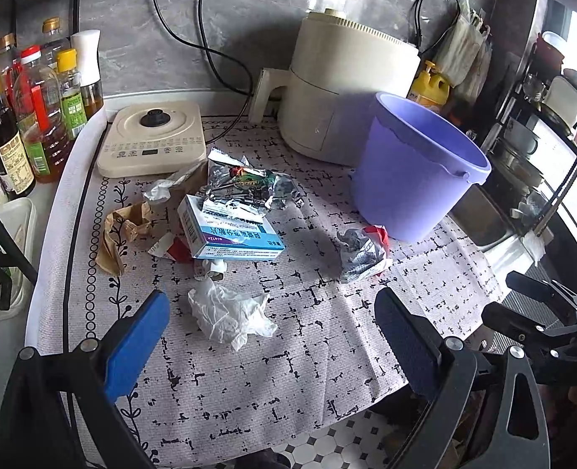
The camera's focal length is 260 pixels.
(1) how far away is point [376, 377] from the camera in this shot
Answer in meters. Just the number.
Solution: 0.225
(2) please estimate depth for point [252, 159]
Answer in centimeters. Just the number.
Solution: 41.0
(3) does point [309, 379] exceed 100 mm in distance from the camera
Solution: Yep
